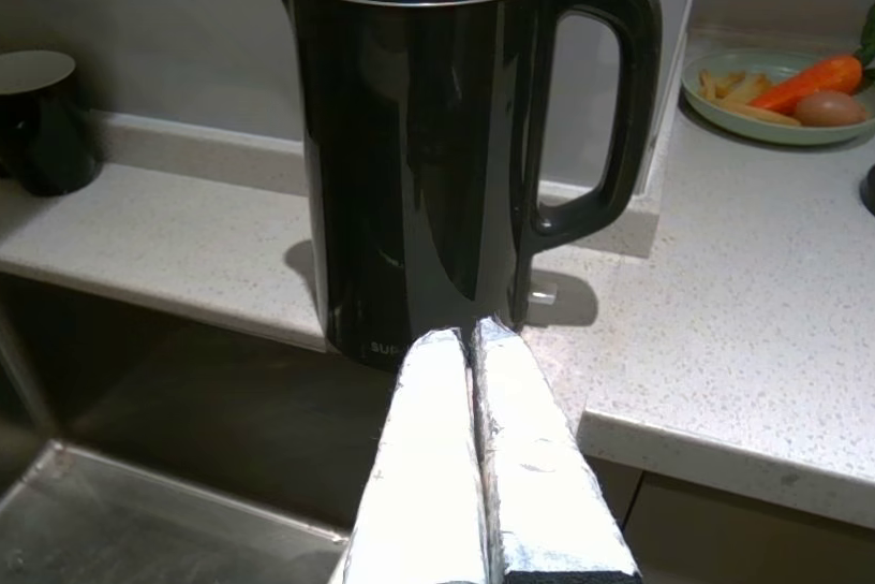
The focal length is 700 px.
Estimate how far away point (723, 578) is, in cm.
51.9
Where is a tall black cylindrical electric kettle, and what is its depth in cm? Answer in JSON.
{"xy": [424, 62], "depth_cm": 31.7}
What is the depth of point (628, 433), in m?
0.429
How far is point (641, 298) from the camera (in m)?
0.505
